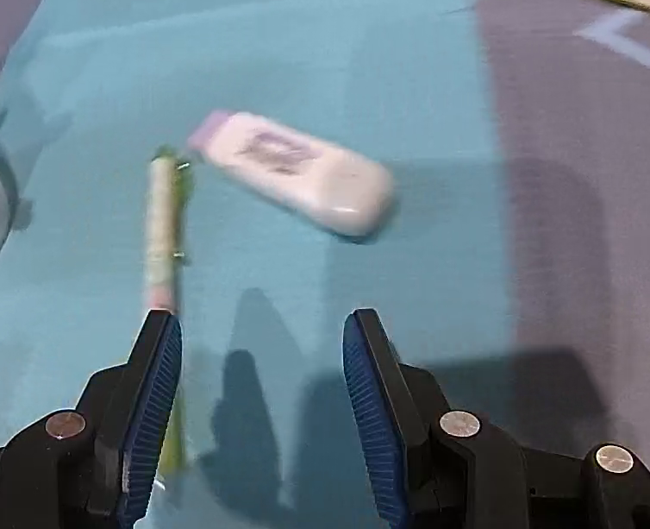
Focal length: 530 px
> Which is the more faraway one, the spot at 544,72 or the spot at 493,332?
My answer is the spot at 544,72.
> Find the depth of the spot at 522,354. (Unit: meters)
About 0.156 metres.
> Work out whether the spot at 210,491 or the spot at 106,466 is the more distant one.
The spot at 210,491 sits farther back.
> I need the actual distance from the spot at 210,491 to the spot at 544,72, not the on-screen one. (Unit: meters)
About 0.195 metres, straight-line.
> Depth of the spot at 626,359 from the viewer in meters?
Roughly 0.149 metres.
